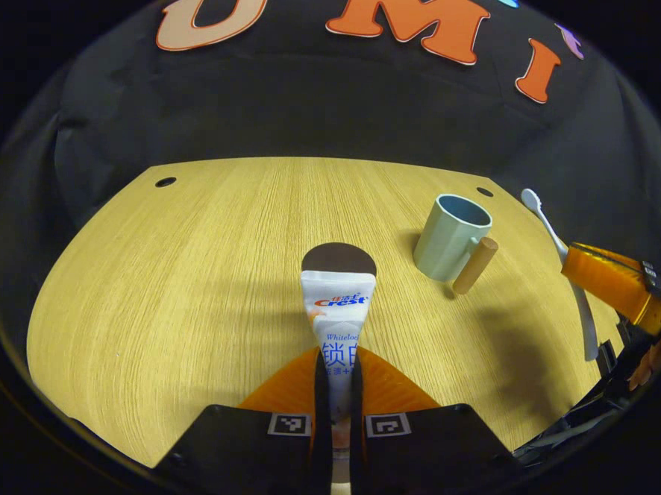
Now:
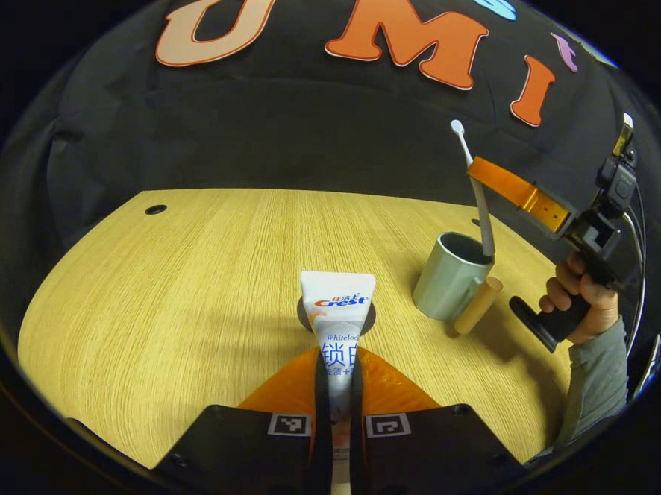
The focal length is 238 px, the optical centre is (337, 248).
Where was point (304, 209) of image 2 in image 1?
[310, 174]
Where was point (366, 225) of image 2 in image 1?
[372, 189]
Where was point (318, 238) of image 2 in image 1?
[321, 202]
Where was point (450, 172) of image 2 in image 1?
[455, 140]
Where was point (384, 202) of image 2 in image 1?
[391, 166]
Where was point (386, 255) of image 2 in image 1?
[388, 216]
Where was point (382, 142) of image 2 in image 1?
[389, 105]
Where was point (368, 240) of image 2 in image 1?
[374, 205]
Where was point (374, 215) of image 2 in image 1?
[381, 180]
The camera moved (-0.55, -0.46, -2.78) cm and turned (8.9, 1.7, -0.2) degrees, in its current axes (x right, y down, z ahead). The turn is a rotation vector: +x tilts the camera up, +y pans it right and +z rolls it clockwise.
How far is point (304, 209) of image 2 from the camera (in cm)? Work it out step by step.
Same point in image 1: (310, 174)
Lens distortion: too large to triangulate
Depth by eye ≈ 56.7 cm
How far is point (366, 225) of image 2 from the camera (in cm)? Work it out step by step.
Same point in image 1: (372, 189)
Lens distortion: too large to triangulate
Depth by eye ≈ 53.5 cm
